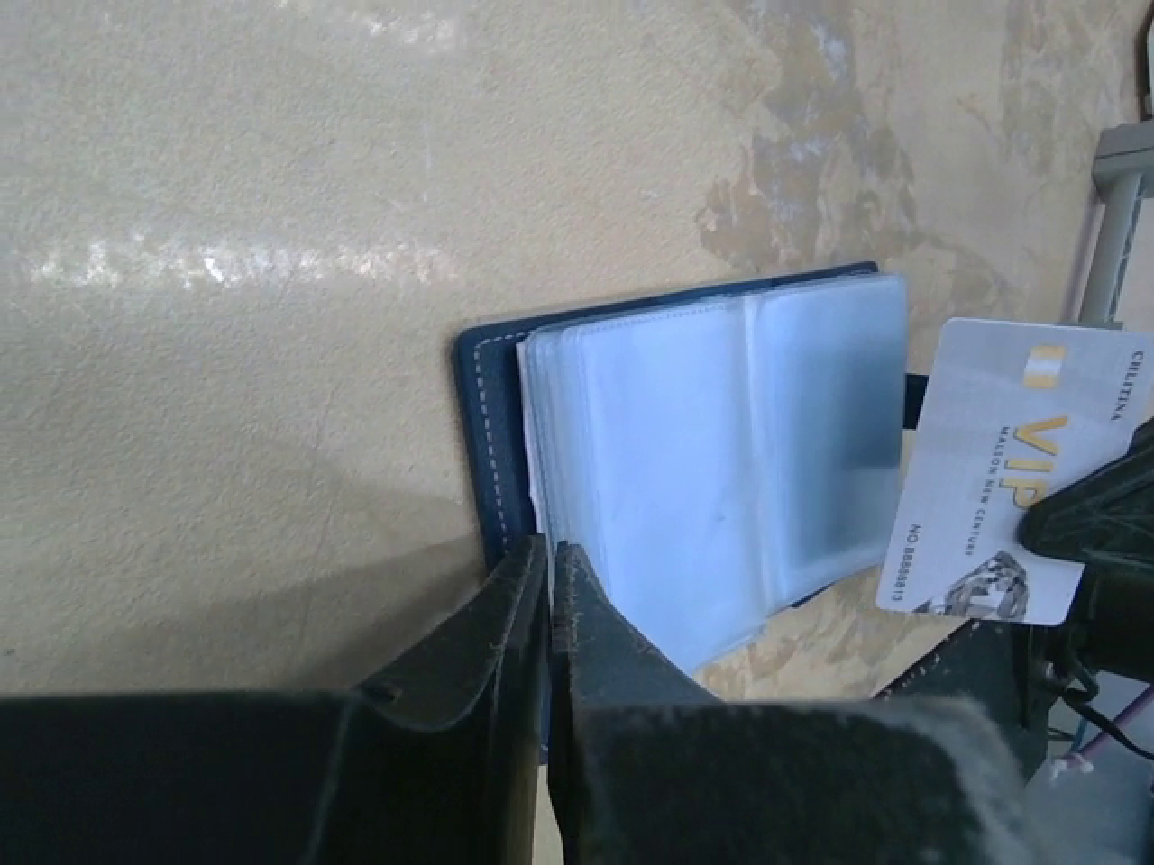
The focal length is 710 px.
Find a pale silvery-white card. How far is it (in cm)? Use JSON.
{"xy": [1032, 406], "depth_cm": 18.2}
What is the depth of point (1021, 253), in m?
0.34
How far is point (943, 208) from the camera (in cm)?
28.2
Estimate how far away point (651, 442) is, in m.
0.17
